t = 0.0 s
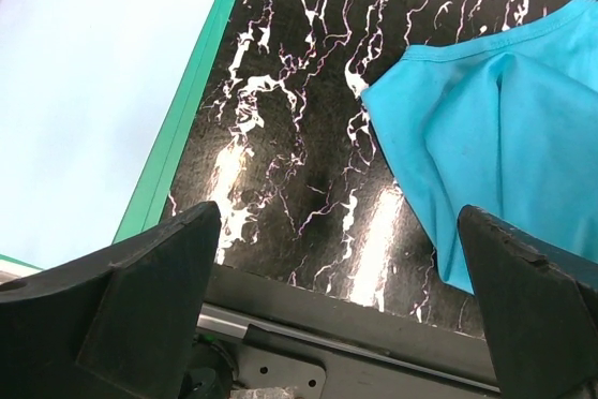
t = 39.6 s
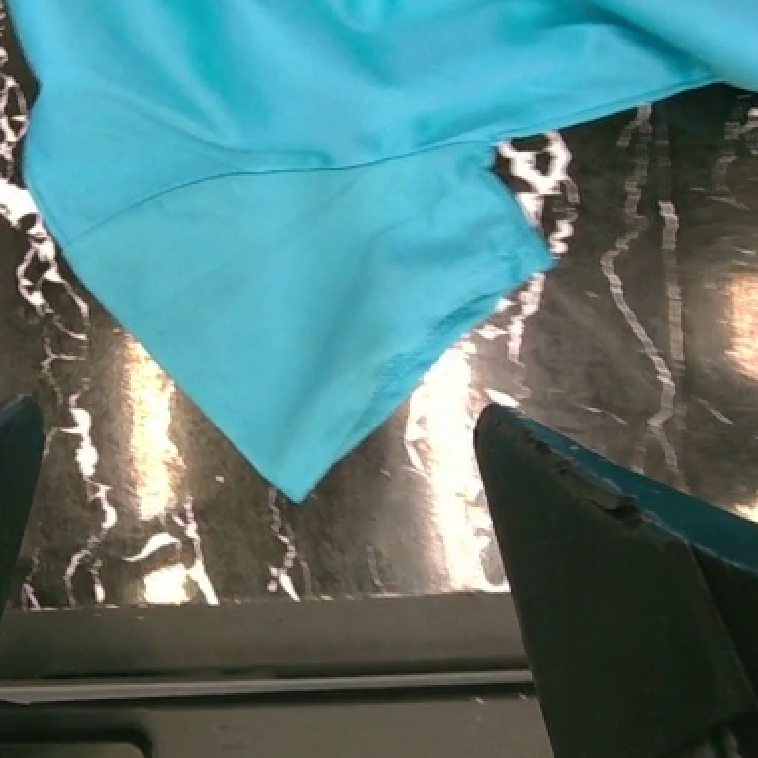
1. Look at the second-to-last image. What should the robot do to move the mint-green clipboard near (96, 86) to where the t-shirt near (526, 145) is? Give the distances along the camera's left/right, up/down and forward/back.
right: 32.8 centimetres / down: 4.8 centimetres / back: 2.9 centimetres
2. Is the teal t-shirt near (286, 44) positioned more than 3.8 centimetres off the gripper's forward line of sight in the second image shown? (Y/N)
N
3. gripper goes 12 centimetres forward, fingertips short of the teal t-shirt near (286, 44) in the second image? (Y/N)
Y
